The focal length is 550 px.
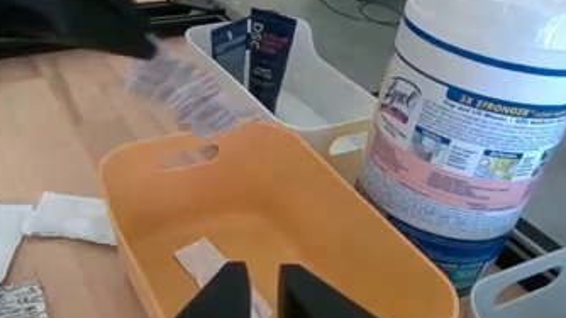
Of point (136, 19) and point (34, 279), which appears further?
point (34, 279)

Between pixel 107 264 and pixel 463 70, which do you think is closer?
pixel 463 70

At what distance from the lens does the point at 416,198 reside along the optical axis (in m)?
0.338

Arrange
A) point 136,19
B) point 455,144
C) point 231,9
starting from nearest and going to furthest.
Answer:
point 136,19, point 455,144, point 231,9

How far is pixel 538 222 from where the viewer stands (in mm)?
1897

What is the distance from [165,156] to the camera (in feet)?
1.203

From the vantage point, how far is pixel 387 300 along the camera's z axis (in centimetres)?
33.1

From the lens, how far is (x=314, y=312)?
0.083 m

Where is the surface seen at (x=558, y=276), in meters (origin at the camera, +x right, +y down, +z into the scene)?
(0.164, 0.071, 0.347)

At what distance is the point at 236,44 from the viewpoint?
50.6cm

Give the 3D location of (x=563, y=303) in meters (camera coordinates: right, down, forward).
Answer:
(0.174, 0.091, 0.361)

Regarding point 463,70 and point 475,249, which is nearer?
point 463,70

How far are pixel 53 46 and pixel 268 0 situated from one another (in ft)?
9.269

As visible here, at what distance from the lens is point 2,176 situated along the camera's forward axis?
0.426 metres

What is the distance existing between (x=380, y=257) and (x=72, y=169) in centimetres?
26.6

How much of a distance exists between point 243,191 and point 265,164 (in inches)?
1.13

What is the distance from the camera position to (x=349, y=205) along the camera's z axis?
351 millimetres

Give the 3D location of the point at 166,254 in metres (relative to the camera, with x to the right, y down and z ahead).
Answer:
(-0.083, 0.068, 0.380)

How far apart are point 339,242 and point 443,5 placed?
0.155m

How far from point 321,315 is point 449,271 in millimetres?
300

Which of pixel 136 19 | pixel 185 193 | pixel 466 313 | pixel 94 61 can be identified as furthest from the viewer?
pixel 94 61

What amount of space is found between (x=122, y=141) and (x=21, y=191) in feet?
0.355

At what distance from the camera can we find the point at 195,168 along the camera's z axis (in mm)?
385
